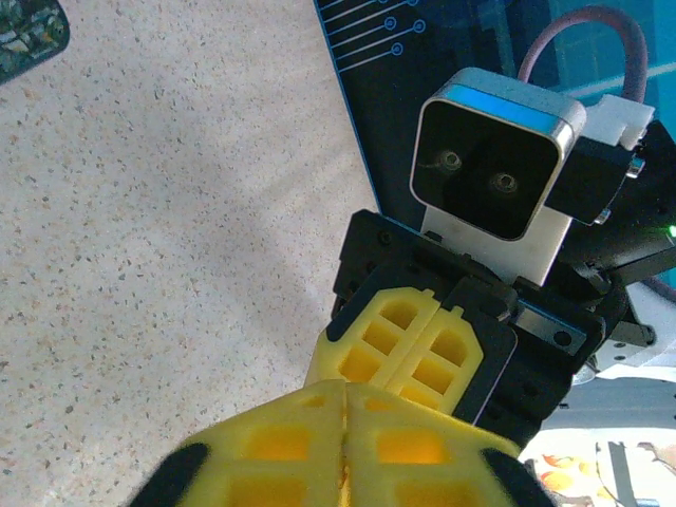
Pick the farther one: pixel (655,39) or pixel (100,207). Reply in plain English. -> Pixel (655,39) is more distant.
In terms of distance from the camera, by what margin does pixel (82,171) exceed pixel (49,391)? Reply in plain English. -> Looks like 33 mm.
What's the as-the-crow-flies distance from pixel (354,327) to pixel (100,207)? Reply in plain English. -> Looks like 173 mm.
As seen in the photo, which lies farther from the camera: pixel (115,447) or pixel (354,327)? Reply in plain English. -> Pixel (115,447) sits farther back.
How far does pixel (128,119) lie from the point of view of this shot? Reply in plain English. -> About 251 mm.
